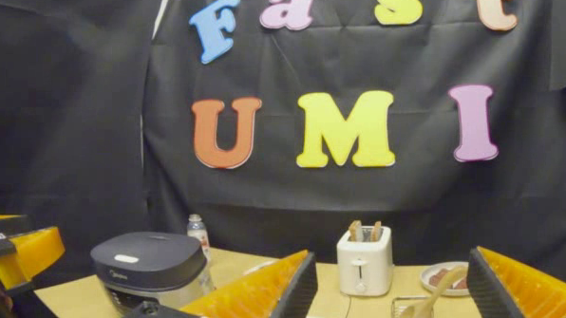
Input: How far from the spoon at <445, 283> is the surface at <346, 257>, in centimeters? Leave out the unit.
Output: 30.4
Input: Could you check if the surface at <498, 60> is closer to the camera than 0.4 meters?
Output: no
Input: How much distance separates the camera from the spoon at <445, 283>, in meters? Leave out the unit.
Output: 0.444
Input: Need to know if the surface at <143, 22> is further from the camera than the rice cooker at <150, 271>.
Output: yes
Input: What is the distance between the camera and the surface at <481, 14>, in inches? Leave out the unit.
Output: 35.7
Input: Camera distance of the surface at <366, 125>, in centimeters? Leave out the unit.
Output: 107.9
